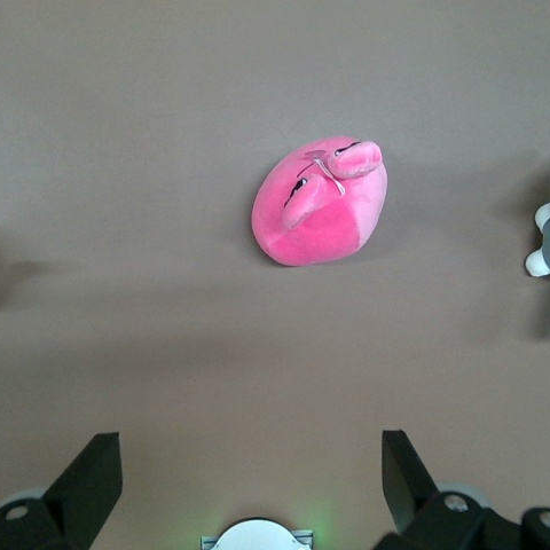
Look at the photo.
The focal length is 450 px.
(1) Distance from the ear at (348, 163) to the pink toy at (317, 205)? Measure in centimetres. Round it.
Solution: 6 centimetres
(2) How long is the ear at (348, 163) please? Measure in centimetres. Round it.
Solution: 6 centimetres
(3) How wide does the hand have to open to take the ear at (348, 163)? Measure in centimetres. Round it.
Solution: 3 centimetres
